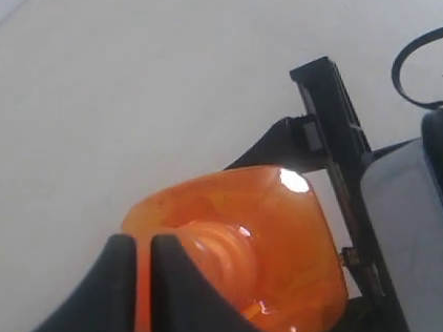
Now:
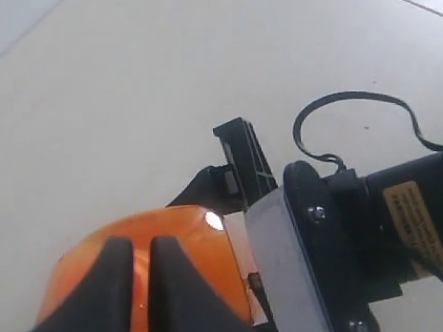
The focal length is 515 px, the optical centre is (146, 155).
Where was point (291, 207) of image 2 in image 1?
[435, 172]
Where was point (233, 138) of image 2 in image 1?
[316, 82]
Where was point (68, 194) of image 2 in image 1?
[103, 151]
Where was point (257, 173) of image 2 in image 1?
[350, 126]
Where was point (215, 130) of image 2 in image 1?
[292, 73]
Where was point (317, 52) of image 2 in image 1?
out of view
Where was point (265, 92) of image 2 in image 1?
[325, 36]
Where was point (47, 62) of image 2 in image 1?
[77, 3]
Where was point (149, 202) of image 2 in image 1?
[193, 159]
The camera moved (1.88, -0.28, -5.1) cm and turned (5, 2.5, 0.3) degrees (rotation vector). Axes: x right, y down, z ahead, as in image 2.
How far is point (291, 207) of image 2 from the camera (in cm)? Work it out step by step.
In image 1: (435, 172)
Lens distortion: small
Without the rotation = (435, 172) rotated by (-5, -2.5, -0.3) degrees = (408, 215)
Parallax in x = 408 - 291 = 117 px
Pixels from centre = 408 - 146 = 262 px
Depth = (focal length * move right - pixels from centre * move ahead) / parallax = (515 * 1.88 - 262 * (-5.1)) / 117 = (968.2 - (-1336.2)) / 117 = 2304.4 / 117 = 19.7 cm
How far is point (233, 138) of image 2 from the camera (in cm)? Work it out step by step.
In image 1: (316, 82)
Lens distortion: small
Without the rotation = (316, 82) rotated by (-5, -2.5, -0.3) degrees = (290, 127)
Parallax in x = 290 - 233 = 57 px
Pixels from centre = 290 - 146 = 144 px
Depth = (focal length * move right - pixels from centre * move ahead) / parallax = (515 * 1.88 - 144 * (-5.1)) / 57 = (968.2 - (-734.4)) / 57 = 1702.6 / 57 = 29.9 cm
